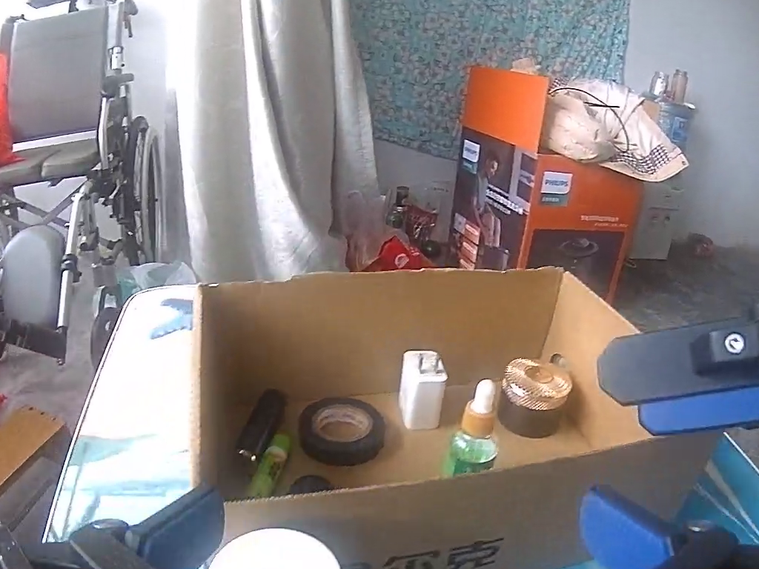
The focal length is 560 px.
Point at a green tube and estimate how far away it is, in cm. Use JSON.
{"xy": [272, 464], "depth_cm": 38.6}
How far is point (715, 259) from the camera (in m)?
2.57
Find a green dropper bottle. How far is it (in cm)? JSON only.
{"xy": [472, 431], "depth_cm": 35.1}
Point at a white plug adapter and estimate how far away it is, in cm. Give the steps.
Pixel: (422, 390)
Endpoints: (417, 431), (427, 350)
Size in the image = sqrt((427 - 417)^2 + (431 - 350)^2) = 82 px
Actual size: about 6.7 cm
Depth = focal length * actual size / size in the image = 560 * 6.7 / 82 = 45.8 cm
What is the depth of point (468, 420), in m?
0.35
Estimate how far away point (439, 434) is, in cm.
45.9
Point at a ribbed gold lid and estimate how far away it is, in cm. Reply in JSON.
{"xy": [533, 398], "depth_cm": 44.5}
